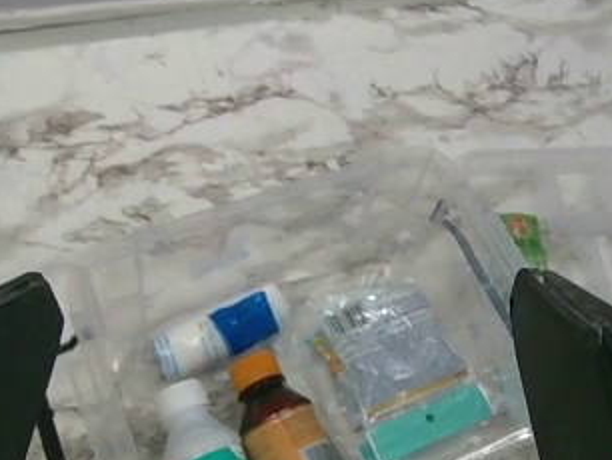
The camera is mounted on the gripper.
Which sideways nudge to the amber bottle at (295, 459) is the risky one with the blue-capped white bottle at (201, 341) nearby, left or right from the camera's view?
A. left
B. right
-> A
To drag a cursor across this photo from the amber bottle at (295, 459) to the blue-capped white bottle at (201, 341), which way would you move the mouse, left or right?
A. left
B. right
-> A
